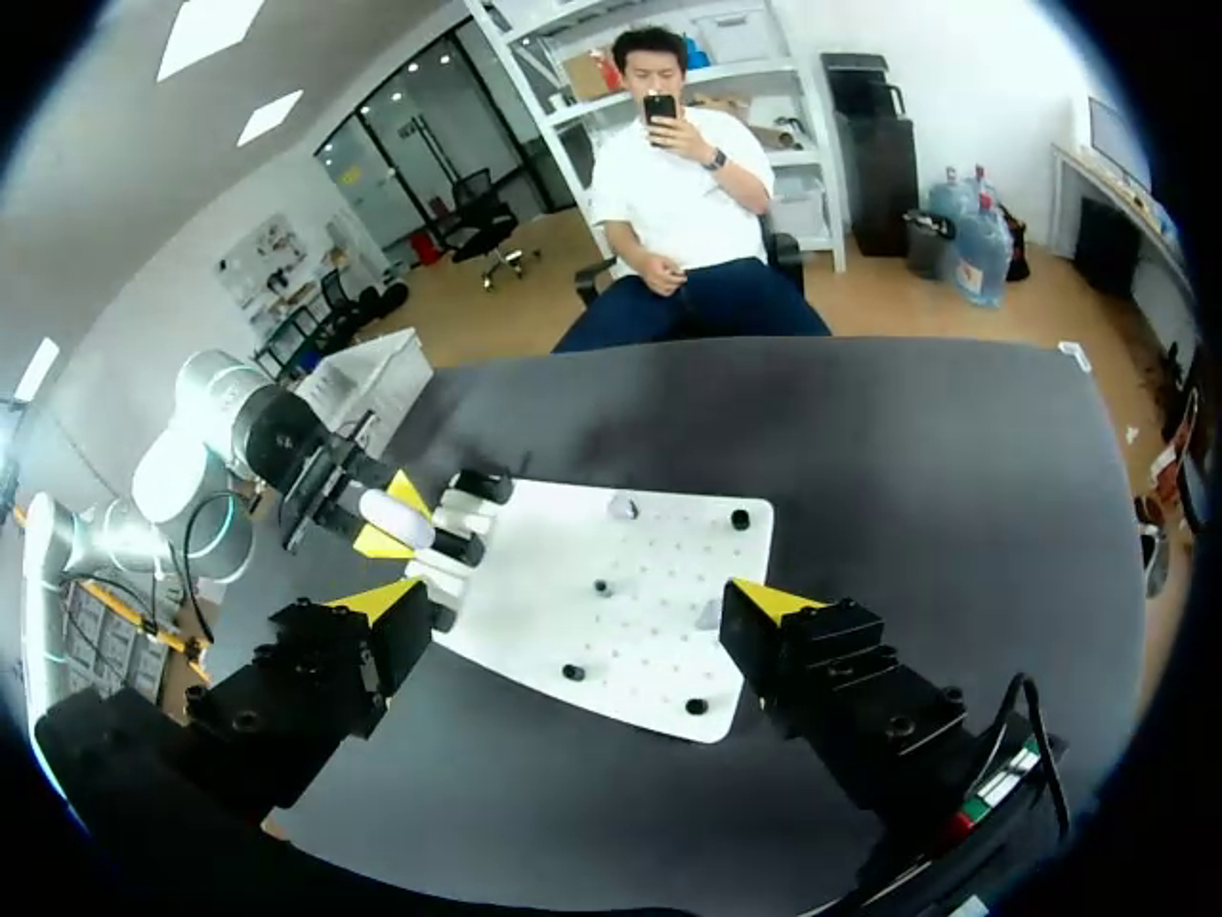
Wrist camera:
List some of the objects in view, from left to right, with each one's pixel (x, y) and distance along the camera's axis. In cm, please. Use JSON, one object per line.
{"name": "black office chair", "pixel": [482, 222], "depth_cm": 262.5}
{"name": "white perforated board", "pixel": [590, 598], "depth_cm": 26.0}
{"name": "black office chair", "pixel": [783, 251], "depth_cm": 75.7}
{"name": "white plastic bin", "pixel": [797, 209], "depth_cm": 142.2}
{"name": "white metal shelf", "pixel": [797, 157], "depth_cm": 118.3}

